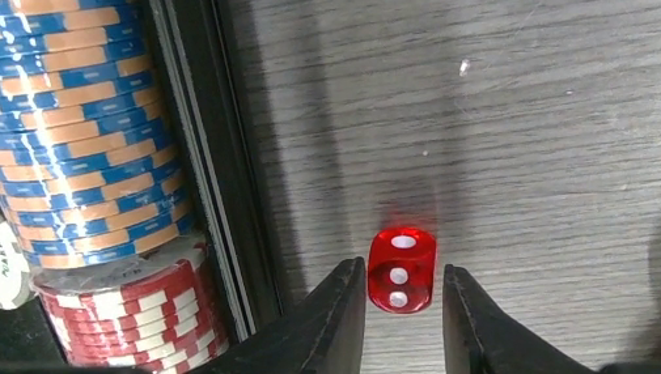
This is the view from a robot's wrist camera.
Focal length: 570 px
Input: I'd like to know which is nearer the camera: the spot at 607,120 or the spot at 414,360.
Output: the spot at 607,120
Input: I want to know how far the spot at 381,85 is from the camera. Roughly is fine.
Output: 14 cm
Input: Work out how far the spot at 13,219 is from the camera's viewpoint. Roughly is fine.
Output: 13 cm
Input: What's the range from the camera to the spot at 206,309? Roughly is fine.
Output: 14 cm
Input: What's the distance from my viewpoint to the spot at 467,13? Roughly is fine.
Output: 13 cm
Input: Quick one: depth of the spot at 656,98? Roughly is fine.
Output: 13 cm
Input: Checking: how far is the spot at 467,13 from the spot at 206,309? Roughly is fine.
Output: 9 cm
